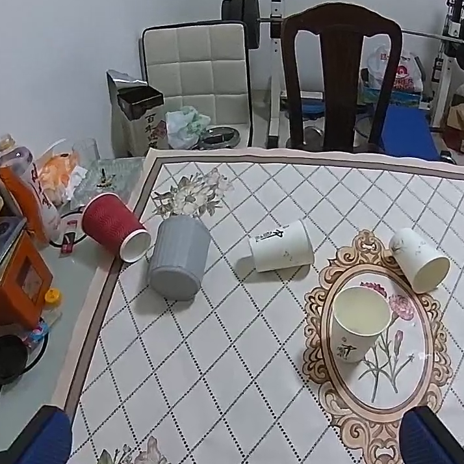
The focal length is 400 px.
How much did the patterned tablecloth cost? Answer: Can't tell from the photo.
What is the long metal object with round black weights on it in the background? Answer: A barbell.
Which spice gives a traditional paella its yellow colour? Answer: Saffron.
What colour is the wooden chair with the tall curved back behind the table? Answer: The wooden chair is dark brown.
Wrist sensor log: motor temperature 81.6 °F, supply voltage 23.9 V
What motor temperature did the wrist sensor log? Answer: The logged motor temperature was 81.6 °F.
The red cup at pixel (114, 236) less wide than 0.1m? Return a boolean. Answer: True
